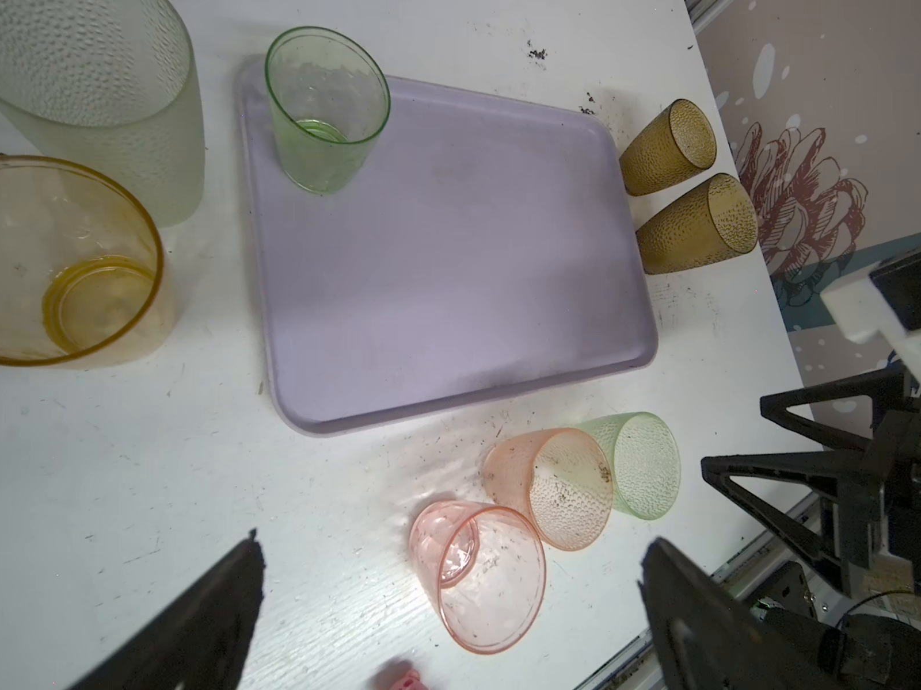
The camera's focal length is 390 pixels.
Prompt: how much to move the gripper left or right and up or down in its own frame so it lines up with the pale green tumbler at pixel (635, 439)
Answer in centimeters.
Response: 14.1 cm to the right, 10.8 cm down

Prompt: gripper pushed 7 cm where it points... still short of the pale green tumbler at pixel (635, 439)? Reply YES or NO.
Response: YES

